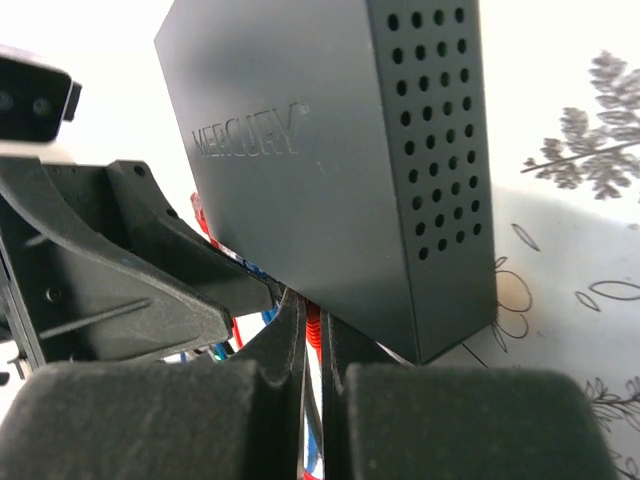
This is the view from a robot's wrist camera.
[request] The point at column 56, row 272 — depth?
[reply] I'd say 0.17m.
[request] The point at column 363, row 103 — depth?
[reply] I'd say 0.07m.
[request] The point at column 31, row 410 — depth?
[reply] I'd say 0.03m.
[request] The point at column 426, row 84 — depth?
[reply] I'd say 0.07m.
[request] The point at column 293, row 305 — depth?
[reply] I'd say 0.12m.
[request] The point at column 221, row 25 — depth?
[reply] I'd say 0.11m.
